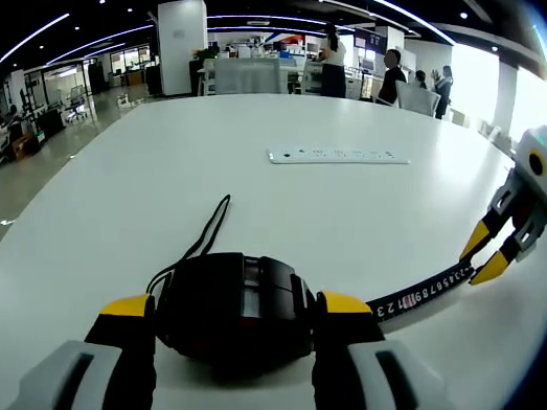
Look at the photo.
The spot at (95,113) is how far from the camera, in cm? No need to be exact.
324 cm
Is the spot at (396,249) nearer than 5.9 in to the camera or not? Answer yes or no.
no
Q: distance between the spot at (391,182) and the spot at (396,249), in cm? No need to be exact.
15 cm
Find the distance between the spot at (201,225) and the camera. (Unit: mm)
226 mm
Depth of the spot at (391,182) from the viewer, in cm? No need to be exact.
33 cm
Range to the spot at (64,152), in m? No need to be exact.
1.96 m
